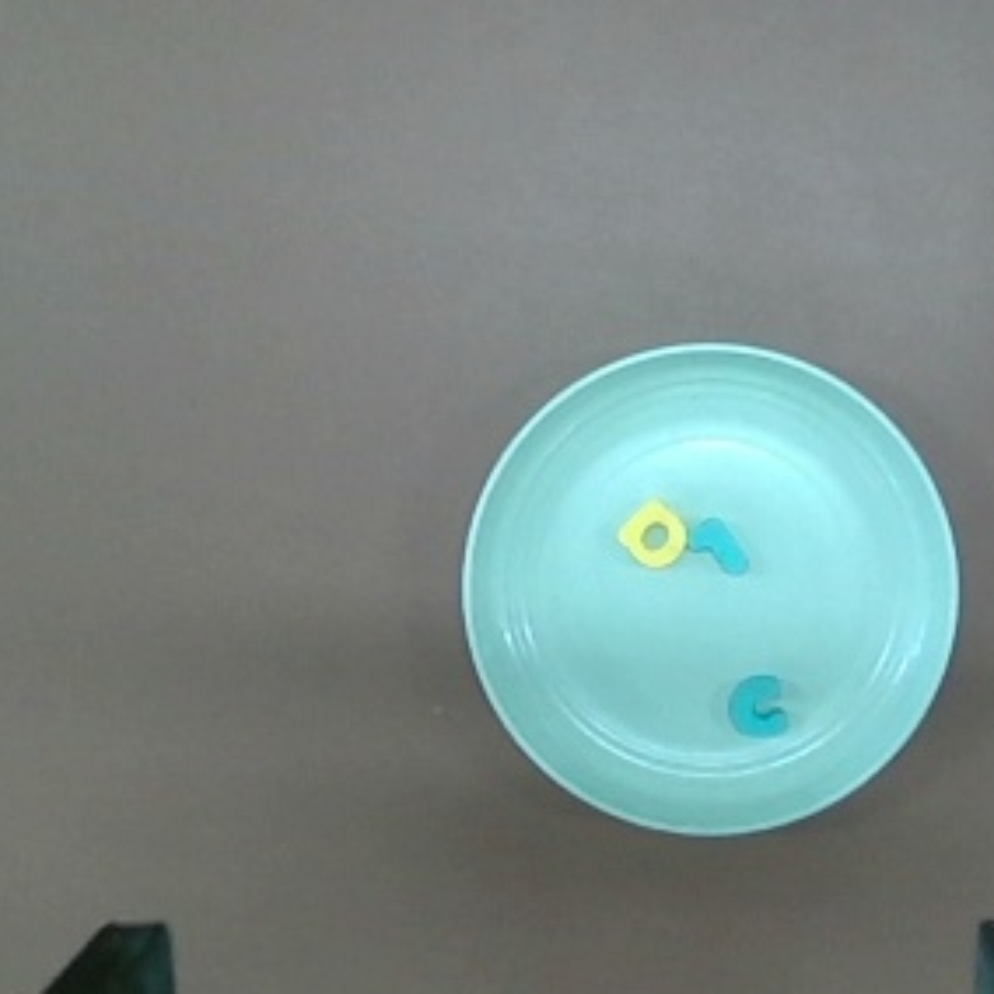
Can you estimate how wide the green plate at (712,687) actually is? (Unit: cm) 19.6 centimetres
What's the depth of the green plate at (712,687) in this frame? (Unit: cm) 56.2 centimetres
